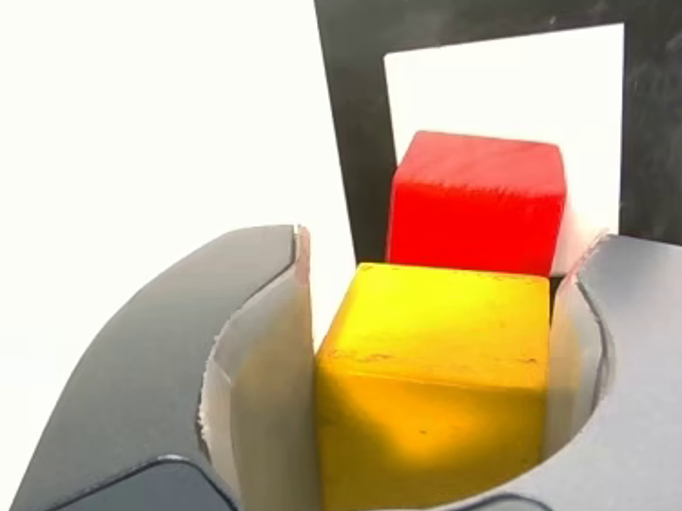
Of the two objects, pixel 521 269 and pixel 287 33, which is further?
pixel 287 33

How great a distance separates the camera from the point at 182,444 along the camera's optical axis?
7.4cm

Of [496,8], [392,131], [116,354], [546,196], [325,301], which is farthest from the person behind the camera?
[325,301]

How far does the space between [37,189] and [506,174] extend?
165 mm

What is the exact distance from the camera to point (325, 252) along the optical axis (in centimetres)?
23.2

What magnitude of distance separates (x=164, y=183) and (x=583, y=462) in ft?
0.634

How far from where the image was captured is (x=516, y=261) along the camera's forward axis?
171 millimetres

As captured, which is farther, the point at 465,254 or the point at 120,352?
the point at 465,254

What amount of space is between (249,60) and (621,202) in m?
0.114

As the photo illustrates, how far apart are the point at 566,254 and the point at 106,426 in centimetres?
16.9

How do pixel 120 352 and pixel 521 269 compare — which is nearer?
pixel 120 352

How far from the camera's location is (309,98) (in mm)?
211

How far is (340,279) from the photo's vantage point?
23.6 cm

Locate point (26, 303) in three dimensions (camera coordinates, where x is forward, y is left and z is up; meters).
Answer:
(0.274, 0.124, -0.019)

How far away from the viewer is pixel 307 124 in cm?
21.5

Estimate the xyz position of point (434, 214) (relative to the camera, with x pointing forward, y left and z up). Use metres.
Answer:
(0.172, -0.022, 0.010)

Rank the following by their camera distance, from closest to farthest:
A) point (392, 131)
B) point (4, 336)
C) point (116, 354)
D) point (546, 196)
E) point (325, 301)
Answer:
point (116, 354), point (546, 196), point (392, 131), point (325, 301), point (4, 336)

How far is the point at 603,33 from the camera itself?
18.6 centimetres

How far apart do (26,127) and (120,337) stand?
17.5 cm

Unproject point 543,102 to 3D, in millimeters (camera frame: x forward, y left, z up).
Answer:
(197, -55, 41)

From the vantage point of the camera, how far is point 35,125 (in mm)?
237

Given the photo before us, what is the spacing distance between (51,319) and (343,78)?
15.4cm

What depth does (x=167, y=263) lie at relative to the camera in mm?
249
